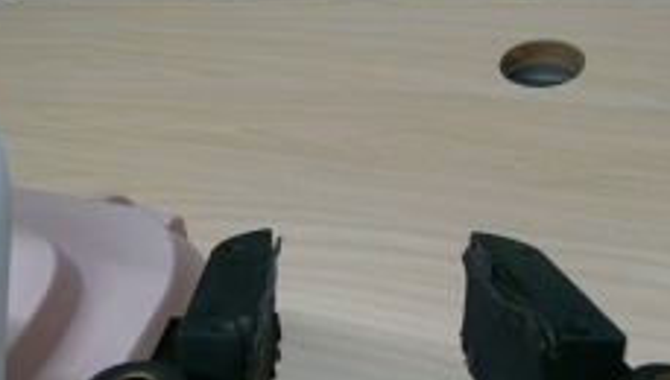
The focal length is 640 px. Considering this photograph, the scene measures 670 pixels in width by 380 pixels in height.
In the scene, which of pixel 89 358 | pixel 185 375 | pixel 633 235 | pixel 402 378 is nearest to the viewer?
pixel 185 375

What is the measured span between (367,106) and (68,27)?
12.51 inches

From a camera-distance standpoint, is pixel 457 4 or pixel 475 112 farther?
pixel 457 4

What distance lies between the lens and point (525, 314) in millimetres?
77

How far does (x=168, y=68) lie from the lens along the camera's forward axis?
1.579ft

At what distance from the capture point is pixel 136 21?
1.802 feet

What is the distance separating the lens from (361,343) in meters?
0.282

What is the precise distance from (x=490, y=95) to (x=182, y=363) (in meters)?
0.342

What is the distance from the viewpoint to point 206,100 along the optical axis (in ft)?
1.450

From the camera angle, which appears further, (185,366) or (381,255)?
(381,255)

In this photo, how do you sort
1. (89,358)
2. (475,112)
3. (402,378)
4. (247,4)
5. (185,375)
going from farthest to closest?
(247,4) > (475,112) > (402,378) > (89,358) > (185,375)

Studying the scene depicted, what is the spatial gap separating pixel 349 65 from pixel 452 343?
22.6cm

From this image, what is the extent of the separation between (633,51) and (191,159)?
0.899ft

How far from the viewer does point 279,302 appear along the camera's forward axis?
0.306 m

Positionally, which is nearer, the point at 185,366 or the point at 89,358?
the point at 185,366

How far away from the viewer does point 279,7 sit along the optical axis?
0.514 metres

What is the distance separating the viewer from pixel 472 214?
0.324 m

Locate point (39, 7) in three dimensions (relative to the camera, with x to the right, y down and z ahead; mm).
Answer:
(-282, -174, 611)

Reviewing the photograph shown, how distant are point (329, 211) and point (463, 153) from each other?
0.081 metres

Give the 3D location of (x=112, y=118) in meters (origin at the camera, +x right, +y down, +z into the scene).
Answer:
(-0.157, -0.050, 0.449)

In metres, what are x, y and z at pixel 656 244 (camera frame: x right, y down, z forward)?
(0.145, 0.025, 0.289)

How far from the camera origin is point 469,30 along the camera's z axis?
43.9cm

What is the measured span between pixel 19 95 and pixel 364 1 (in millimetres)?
280
